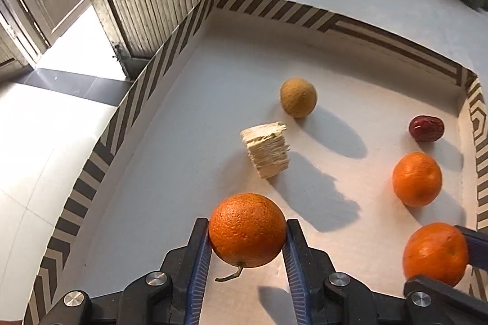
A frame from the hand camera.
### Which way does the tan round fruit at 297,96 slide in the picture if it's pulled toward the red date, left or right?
Right.

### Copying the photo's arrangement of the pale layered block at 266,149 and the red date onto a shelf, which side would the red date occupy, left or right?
Right.

